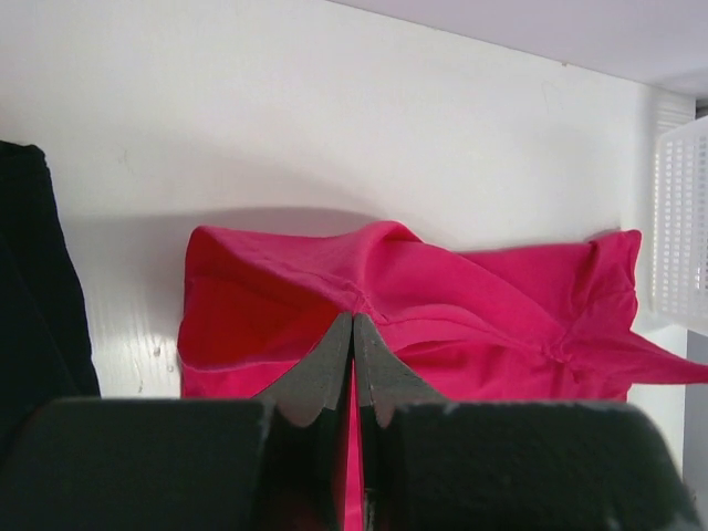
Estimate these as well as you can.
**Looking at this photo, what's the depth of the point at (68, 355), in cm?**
22.1cm

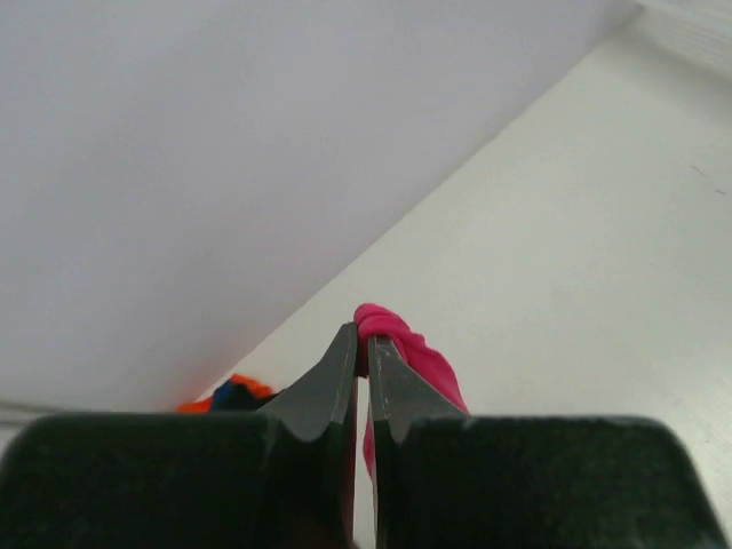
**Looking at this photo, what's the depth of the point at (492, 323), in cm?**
59.9cm

